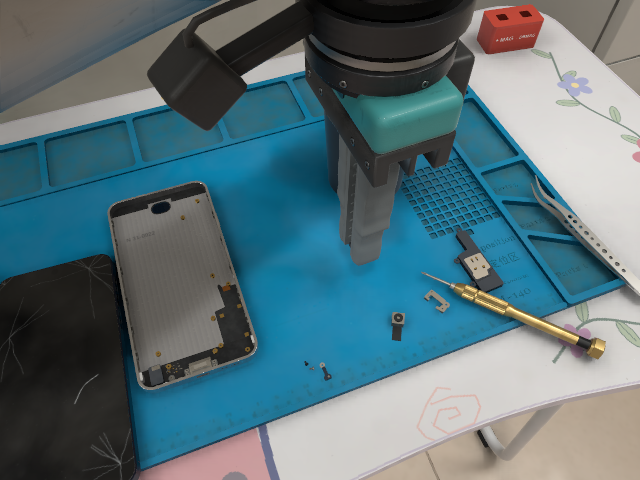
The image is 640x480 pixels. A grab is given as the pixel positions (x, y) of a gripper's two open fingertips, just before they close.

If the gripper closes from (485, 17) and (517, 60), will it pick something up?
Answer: Yes

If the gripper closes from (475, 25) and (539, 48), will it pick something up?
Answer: Yes

